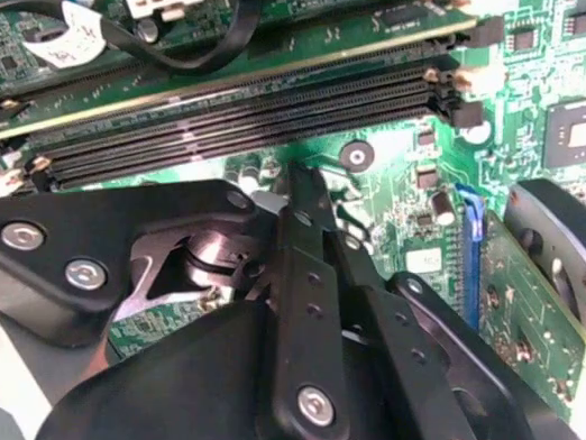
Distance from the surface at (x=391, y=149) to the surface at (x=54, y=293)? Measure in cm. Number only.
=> 11.8
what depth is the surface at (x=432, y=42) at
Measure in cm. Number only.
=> 12.4
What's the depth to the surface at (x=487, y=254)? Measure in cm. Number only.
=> 15.6
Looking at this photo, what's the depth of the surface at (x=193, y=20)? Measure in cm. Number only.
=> 12.9
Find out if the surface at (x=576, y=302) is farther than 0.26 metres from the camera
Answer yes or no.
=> No.
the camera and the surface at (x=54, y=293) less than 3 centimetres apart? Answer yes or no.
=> No.
